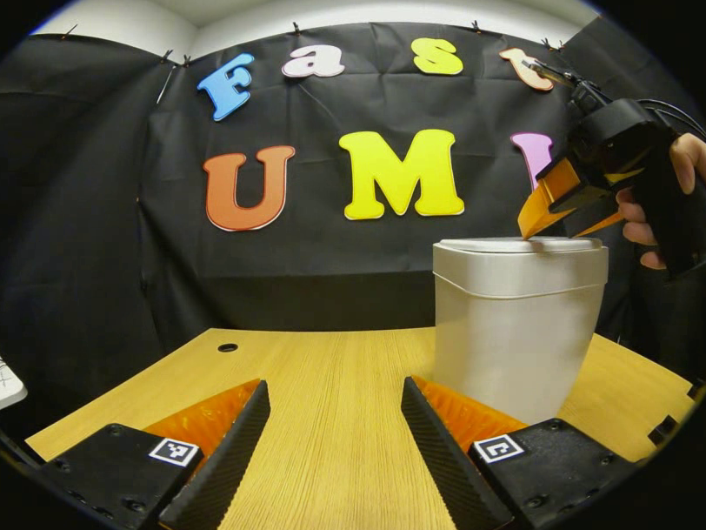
the surface at [346, 427] camera distance = 354 mm
the surface at [263, 356] vs the surface at [489, 175] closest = The surface at [263, 356]
the surface at [313, 330] distance to camera = 815 mm
Distance (the surface at [412, 318], the surface at [149, 157]) = 1123 mm
the surface at [402, 117] distance from viewpoint = 813 mm
